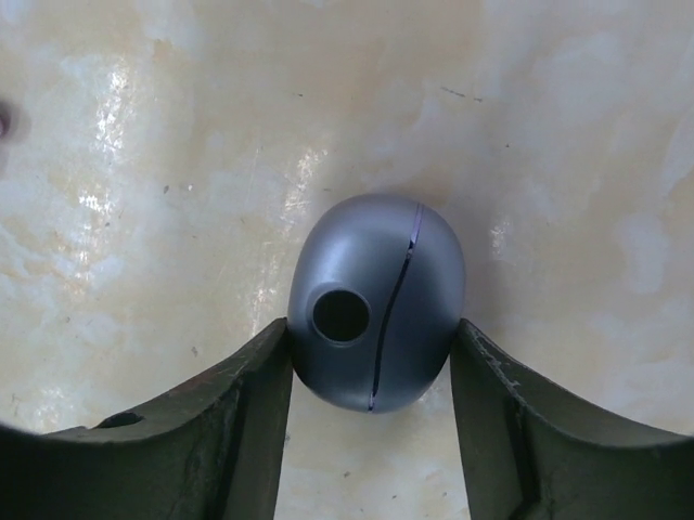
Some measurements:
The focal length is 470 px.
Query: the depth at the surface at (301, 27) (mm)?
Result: Depth: 133 millimeters.
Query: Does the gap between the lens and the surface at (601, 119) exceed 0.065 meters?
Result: yep
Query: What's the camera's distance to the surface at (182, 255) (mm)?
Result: About 155 millimeters.
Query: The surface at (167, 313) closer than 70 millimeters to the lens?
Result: nope
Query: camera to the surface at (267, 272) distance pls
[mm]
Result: About 153 millimeters from the camera.
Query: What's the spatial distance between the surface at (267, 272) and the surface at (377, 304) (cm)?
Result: Approximately 4.7 centimeters.
